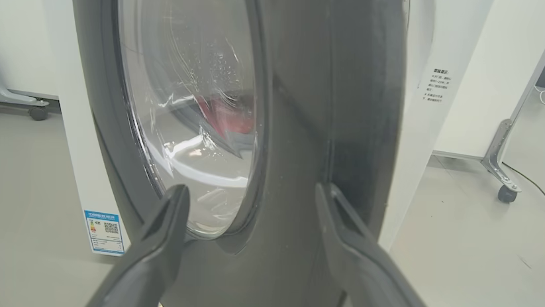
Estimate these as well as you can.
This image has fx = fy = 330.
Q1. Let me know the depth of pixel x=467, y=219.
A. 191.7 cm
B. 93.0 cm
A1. B. 93.0 cm

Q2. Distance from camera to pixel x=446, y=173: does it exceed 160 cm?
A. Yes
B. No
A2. B. No

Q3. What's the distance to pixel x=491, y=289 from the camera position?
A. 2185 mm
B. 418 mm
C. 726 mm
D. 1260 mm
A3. C. 726 mm

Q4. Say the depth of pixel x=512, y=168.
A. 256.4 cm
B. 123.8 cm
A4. B. 123.8 cm

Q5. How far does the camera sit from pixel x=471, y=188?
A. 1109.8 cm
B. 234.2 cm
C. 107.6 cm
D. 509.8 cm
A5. C. 107.6 cm

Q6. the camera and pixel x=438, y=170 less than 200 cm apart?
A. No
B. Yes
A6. B. Yes

